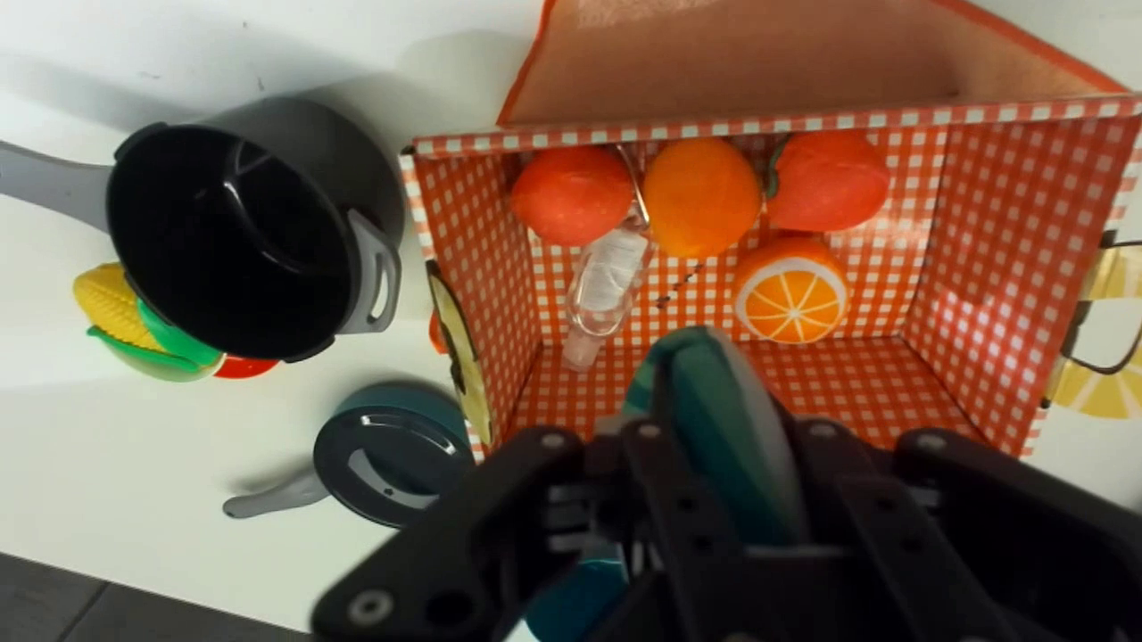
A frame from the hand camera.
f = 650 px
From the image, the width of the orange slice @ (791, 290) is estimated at 2.1 inches.
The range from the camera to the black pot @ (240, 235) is 14.3 inches.
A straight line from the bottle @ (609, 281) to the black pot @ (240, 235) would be 8.1 inches long.
